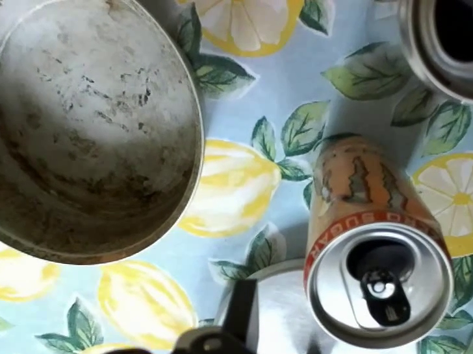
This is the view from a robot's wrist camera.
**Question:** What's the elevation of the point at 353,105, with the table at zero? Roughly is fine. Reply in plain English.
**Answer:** Its height is 0cm.

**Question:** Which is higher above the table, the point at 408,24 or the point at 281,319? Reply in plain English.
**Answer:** The point at 408,24 is higher.

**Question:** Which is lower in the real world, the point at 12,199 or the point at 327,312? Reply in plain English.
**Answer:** It's the point at 12,199.

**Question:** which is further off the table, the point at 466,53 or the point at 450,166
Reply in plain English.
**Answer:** It's the point at 466,53.

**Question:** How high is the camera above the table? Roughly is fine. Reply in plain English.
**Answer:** The camera is at 31cm.

